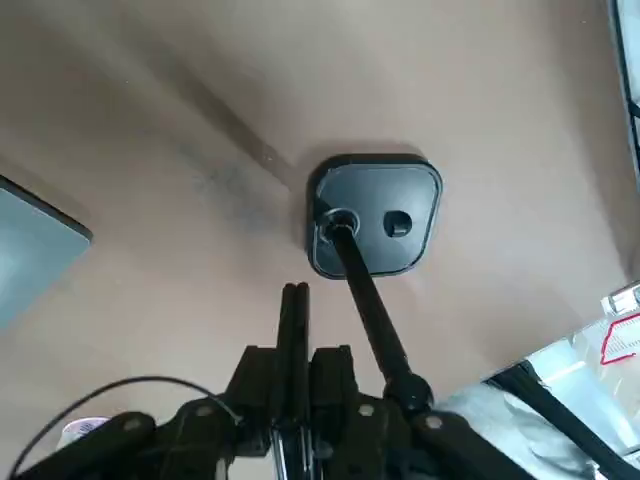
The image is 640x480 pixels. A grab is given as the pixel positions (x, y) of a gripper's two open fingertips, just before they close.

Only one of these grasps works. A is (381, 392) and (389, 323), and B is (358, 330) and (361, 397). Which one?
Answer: A

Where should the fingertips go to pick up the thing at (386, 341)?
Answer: [[365, 355], [424, 372]]

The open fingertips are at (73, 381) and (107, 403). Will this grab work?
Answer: Yes

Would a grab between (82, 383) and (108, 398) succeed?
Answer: Yes

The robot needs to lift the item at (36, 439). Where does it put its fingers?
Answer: [[74, 389], [93, 401]]

